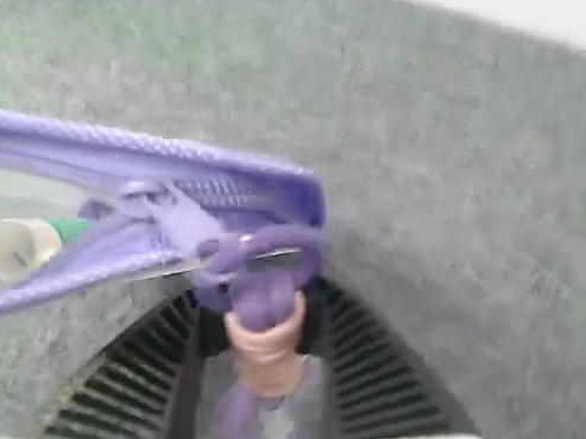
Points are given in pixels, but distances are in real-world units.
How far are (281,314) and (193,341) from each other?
0.019m

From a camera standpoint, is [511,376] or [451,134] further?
[451,134]

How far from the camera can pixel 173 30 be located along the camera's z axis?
41.7 cm

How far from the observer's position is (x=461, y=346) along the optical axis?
0.273m

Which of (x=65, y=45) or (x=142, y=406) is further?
(x=65, y=45)

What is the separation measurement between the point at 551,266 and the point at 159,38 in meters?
0.321

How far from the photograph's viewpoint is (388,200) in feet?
1.055

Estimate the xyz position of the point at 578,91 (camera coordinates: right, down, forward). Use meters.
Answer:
(0.197, -0.089, 0.368)

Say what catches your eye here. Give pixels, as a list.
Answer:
- slider (164, 208)

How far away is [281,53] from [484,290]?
22.6 cm

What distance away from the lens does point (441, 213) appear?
316mm

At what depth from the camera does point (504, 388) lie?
0.262 metres

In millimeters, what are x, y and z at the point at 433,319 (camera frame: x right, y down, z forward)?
(73, 52, 281)

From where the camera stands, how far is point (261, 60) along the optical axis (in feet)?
1.292

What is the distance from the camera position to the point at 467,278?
29.3cm

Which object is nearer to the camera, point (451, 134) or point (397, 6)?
point (451, 134)

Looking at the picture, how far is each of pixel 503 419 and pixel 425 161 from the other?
0.507 ft

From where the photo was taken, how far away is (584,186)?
32.4cm
